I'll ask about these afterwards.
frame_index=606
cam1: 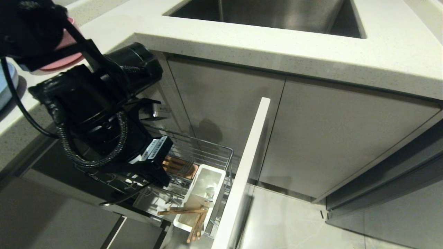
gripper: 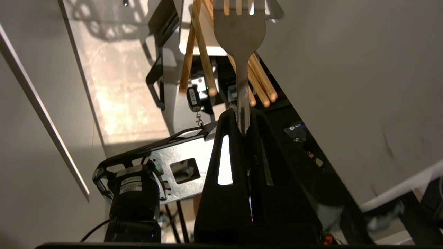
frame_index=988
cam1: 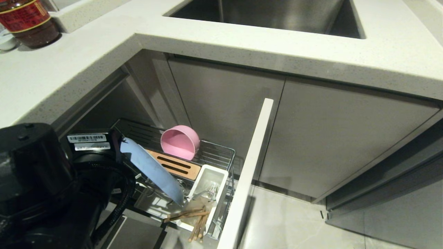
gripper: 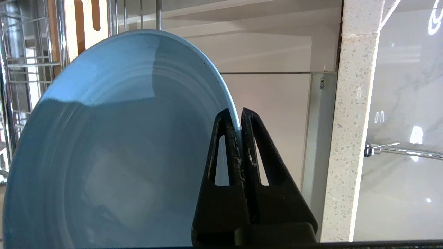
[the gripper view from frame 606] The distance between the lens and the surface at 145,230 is 387 mm.
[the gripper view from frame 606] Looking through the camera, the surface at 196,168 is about 501 mm away.
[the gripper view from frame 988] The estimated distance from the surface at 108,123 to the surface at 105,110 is 12 mm.
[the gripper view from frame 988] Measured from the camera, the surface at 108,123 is 201 mm away.
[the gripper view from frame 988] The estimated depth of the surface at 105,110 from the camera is 201 mm.
